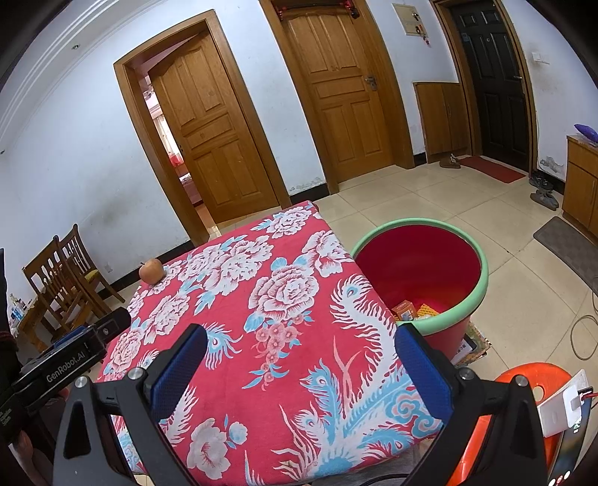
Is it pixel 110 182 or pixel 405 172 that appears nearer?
pixel 110 182

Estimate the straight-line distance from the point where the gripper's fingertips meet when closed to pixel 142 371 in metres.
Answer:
0.089

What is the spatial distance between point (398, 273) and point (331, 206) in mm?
1449

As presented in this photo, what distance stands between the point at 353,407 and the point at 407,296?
1.284 feet

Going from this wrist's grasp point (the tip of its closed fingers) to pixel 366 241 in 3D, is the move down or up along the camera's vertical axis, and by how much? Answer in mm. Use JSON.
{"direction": "up", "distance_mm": 70}

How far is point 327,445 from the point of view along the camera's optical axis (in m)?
0.154

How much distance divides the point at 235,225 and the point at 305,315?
203.2cm

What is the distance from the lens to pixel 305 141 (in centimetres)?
172.6

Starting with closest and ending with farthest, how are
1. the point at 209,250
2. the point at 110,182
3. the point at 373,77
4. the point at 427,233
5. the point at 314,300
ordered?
the point at 314,300 → the point at 427,233 → the point at 209,250 → the point at 110,182 → the point at 373,77

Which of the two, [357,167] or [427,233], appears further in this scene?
[357,167]

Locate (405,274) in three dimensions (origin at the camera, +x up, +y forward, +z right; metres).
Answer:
(-0.033, 0.468, 0.232)

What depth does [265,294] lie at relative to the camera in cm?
35.1

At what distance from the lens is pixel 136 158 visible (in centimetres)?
143.7

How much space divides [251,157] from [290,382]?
2.038 metres

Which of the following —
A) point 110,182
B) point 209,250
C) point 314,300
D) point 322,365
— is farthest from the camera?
point 110,182

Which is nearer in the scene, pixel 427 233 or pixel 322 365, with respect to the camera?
pixel 322 365

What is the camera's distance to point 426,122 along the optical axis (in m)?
1.746

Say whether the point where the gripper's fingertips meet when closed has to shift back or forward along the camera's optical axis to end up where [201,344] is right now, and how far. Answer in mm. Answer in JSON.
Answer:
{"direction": "back", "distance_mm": 25}

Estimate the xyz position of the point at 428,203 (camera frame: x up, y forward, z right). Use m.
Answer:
(0.396, 1.411, 0.910)

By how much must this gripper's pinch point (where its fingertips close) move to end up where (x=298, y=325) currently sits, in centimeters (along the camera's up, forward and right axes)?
(-4.5, 15.2, -0.3)

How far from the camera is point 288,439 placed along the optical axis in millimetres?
167

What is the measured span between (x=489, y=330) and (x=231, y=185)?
2270 millimetres

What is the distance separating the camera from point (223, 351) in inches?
11.05

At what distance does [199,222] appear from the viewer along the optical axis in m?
2.064

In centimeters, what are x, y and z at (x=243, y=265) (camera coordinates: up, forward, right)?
(-1.1, 44.2, -11.0)

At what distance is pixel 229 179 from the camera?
2.067m

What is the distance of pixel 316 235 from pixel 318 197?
5.476 feet
